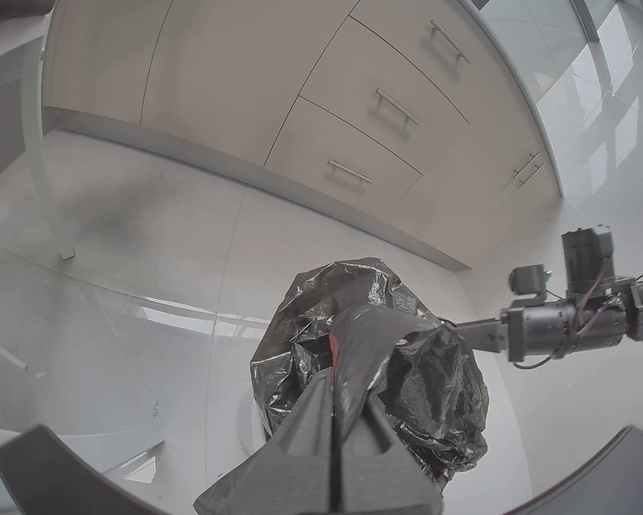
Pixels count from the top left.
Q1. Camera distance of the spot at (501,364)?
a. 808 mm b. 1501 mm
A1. a

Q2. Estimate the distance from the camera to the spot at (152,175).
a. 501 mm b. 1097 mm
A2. a

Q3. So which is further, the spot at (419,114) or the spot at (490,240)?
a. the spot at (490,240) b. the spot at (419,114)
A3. a

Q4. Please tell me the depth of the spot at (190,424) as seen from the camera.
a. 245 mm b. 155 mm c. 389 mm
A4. a

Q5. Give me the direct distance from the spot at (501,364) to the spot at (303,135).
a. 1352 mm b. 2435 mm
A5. a

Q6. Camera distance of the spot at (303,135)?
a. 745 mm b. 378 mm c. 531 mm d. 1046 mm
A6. c

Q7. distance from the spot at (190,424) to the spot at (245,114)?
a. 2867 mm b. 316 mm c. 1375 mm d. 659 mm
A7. d

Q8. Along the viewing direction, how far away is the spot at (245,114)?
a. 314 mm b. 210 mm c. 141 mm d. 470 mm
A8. d

